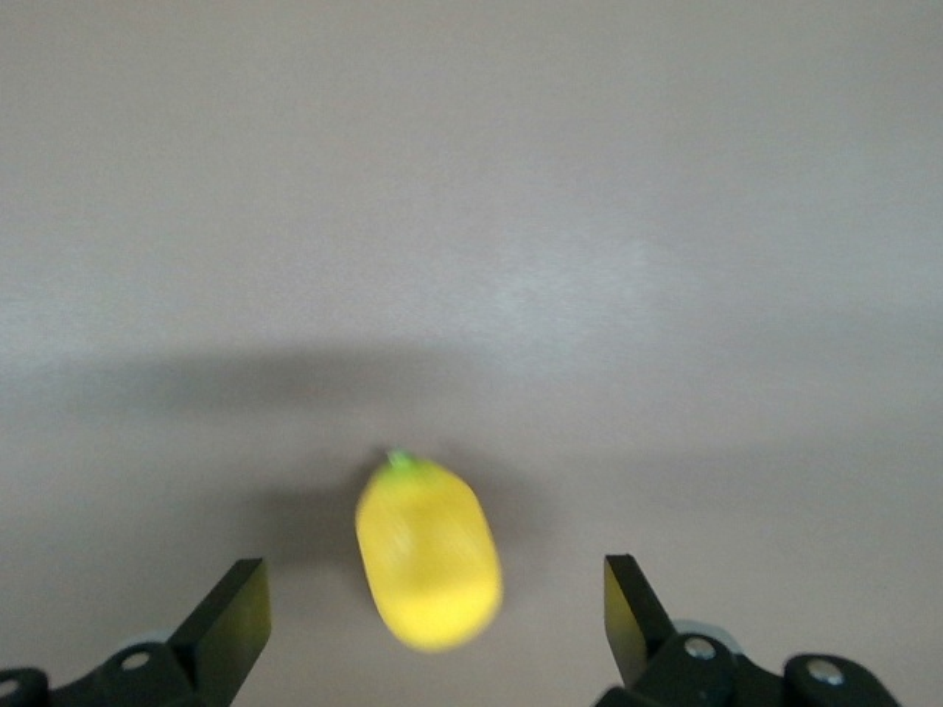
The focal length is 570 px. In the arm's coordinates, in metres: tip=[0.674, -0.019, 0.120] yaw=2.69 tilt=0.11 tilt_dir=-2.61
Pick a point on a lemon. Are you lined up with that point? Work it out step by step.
Lemon: pixel (423, 533)
Spot straight below the gripper: (436, 497)
Offset right in the image: about -0.005 m
Offset up in the image: about -0.012 m
Image right, in the arm's axes = (cos(yaw), sin(yaw)) = (cos(2.69), sin(2.69)) = (-0.900, 0.436)
Image up, in the arm's axes = (-sin(yaw), cos(yaw)) = (-0.436, -0.900)
Move = offset right * image right + offset up * image up = -0.005 * (-0.900, 0.436) + (-0.012) * (-0.436, -0.900) = (0.010, 0.009) m
Target = tip + move = (0.674, -0.019) + (0.010, 0.009) = (0.684, -0.010) m
Length of the move = sqrt(0.010^2 + 0.009^2) = 0.013 m
Lined up (within 0.02 m)? 0.013 < 0.02, so yes
